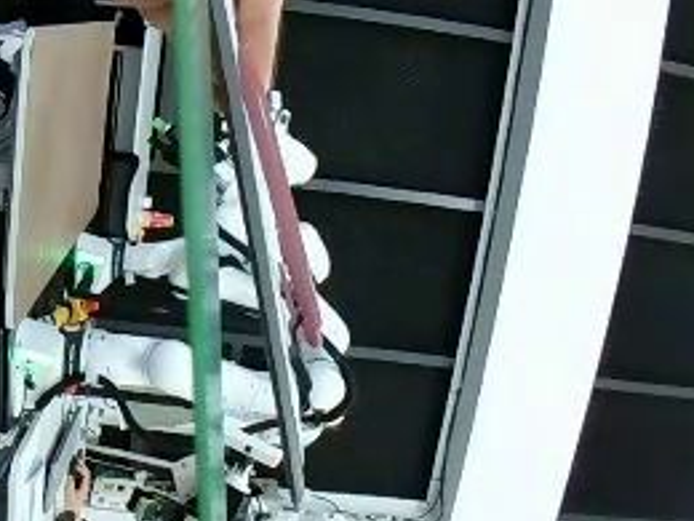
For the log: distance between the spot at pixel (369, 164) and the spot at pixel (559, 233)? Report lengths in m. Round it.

1.0 metres

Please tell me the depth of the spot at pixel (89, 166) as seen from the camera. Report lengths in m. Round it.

2.7 metres

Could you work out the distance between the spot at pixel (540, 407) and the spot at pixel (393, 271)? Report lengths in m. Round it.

1.1 metres

